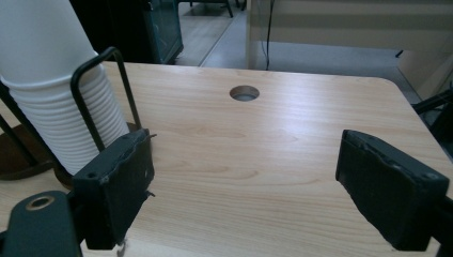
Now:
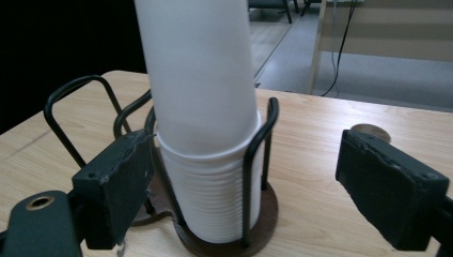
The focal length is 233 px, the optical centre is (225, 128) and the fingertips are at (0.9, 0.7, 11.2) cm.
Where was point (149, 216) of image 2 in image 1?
[31, 168]
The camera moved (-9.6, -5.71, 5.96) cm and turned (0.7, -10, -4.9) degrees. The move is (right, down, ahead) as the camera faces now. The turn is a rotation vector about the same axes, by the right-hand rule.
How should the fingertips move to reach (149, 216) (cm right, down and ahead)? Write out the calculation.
Match in image 1: (31, 168)
Lens distortion: small
Without the rotation = (31, 168) rotated by (-0.7, 10, 4.9) degrees = (89, 153)
Shift in y = 153 − 216 = -63 px
Pixels from centre = 153 − 128 = 25 px
Depth = (focal length × move down − pixels from centre × move ahead) ÷ shift = (233 × (-5.71) − 25 × 5.96) ÷ (-63) = (-1330.43 − 149) ÷ (-63) = -1479.43 ÷ (-63) = 23.5 cm
Right of the camera ≈ -7.8 cm
Down from the camera ≈ 9.0 cm
Offset = (right, down, depth) − fingertips = (-7.8, 9.0, 23.5) − (0.9, 0.7, 11.2) = (-8.7, 8.3, 12.3) cm
Is that point where the fingertips would close? no
